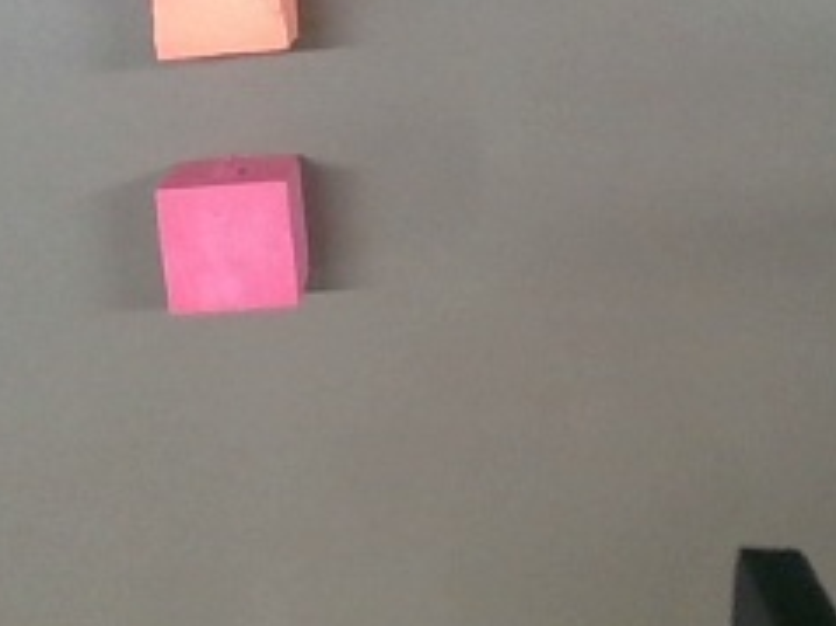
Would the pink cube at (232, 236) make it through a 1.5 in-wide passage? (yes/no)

no

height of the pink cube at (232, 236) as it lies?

2.3 in

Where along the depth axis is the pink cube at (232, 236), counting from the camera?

24.1 in

